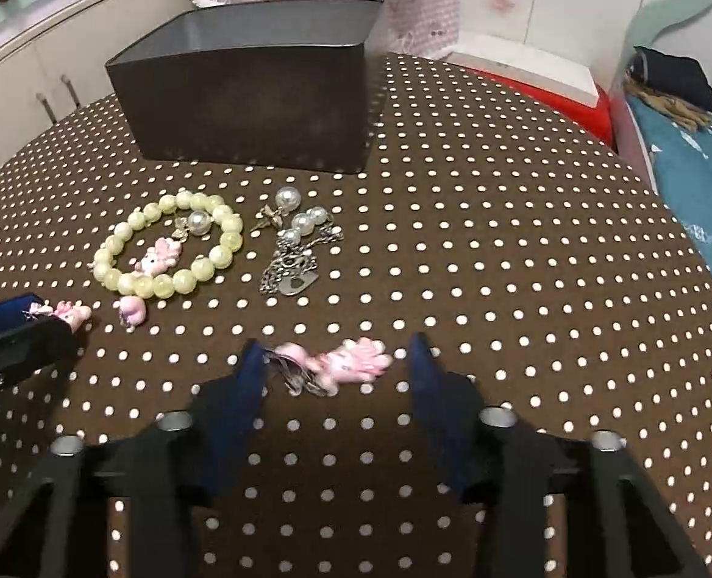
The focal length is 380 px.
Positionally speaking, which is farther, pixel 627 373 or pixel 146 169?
pixel 146 169

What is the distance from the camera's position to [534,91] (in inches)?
38.77

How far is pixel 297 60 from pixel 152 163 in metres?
0.119

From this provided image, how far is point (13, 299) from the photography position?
113 millimetres

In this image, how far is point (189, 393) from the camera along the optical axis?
0.402 ft

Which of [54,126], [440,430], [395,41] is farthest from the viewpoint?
[395,41]

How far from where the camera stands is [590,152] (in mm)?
202

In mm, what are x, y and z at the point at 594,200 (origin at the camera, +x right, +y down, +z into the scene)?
(135, -47, 177)

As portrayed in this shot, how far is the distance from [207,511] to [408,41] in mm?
1186

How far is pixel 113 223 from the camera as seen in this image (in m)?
0.171

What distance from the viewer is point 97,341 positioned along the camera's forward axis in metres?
0.132

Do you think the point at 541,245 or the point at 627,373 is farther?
the point at 541,245

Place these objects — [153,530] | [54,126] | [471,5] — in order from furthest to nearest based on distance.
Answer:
[471,5]
[54,126]
[153,530]

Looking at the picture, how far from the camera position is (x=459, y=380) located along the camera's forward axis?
0.094 m

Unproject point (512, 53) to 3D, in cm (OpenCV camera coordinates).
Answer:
(57.0, -81.0, 105.4)

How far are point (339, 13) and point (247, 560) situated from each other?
0.788 ft

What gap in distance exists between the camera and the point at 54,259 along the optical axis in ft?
0.513

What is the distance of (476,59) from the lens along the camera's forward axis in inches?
39.97

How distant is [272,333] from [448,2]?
131.2 cm

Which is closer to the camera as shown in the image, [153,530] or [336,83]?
[153,530]

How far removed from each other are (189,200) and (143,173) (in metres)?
0.057

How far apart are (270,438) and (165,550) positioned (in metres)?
0.072

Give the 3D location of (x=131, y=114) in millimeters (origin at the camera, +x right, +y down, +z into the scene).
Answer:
(-129, -99, 172)
